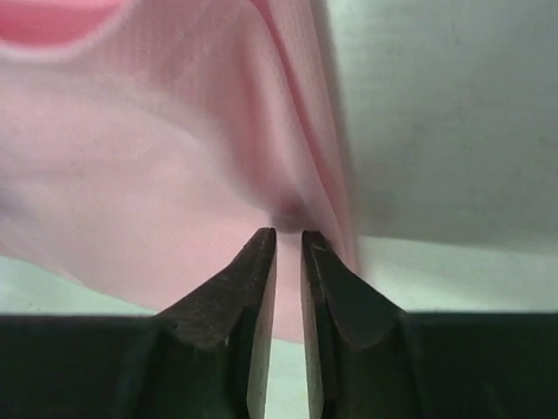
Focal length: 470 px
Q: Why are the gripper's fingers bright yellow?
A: They aren't yellow; they're black.
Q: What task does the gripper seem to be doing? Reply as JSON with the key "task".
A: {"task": "handling a piece of fabric, perhaps to fold or pick it up"}
Q: Work out whether pixel 534,350 or pixel 321,52 is the more distant one.
A: pixel 321,52
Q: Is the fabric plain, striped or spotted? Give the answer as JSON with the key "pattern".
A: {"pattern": "plain"}
